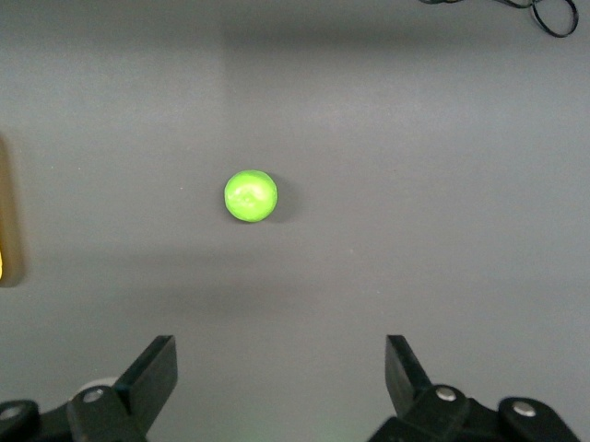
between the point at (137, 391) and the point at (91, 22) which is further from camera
The point at (91, 22) is further away.
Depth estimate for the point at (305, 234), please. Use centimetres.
Around 58.4 centimeters.
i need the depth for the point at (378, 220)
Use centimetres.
57.9 centimeters.
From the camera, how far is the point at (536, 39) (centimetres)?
Roughly 52.5 centimeters from the viewpoint.
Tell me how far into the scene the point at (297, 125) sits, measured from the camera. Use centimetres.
Looks like 54.9 centimeters.
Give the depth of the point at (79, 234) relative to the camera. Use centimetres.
Looks like 58.5 centimeters.
